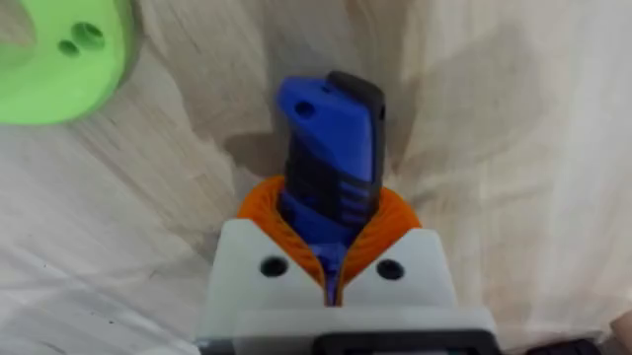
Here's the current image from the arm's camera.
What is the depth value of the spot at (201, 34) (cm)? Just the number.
14.8
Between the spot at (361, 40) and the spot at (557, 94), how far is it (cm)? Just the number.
11.5
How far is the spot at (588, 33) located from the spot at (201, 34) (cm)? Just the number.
17.6
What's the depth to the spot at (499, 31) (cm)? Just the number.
16.3
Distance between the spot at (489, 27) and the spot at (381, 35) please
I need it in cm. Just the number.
4.9
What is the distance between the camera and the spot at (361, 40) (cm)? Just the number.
15.8
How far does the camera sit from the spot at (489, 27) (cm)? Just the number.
16.1
